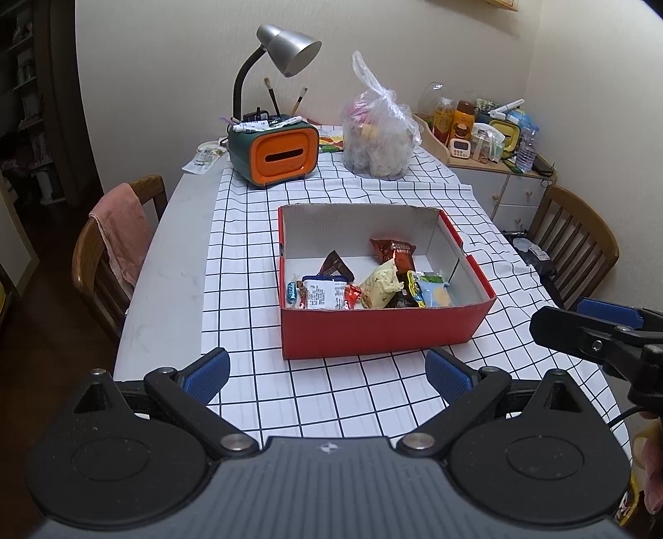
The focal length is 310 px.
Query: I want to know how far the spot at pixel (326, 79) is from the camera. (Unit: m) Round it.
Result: Approx. 0.93 metres
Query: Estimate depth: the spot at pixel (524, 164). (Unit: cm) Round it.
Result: Approx. 96 centimetres
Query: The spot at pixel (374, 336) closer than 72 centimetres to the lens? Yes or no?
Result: Yes
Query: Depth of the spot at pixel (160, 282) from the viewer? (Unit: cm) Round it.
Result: Approx. 48 centimetres
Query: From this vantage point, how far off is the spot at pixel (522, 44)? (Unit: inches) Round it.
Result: Approx. 34 inches
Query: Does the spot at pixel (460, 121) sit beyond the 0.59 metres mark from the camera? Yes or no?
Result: Yes
